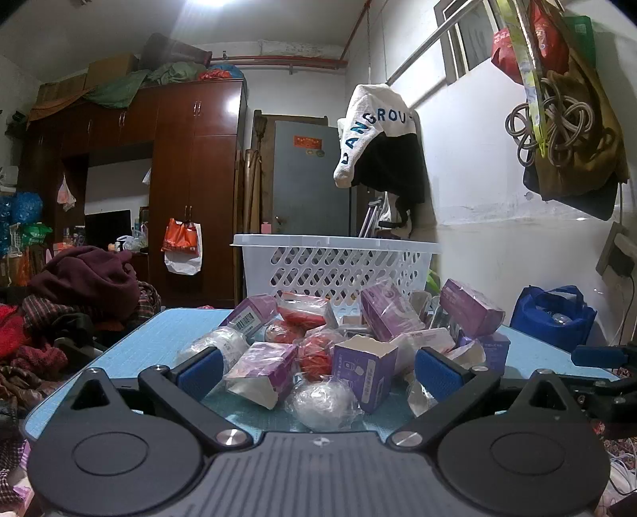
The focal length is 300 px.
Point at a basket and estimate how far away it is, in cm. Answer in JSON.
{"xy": [333, 268], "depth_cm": 37.2}
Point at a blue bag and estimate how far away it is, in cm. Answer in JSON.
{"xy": [536, 306], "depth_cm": 66.8}
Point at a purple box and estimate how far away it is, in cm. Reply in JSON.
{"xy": [363, 361], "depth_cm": 20.5}
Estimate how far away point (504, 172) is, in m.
0.850
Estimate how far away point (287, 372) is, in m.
0.221
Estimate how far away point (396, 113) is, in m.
1.411
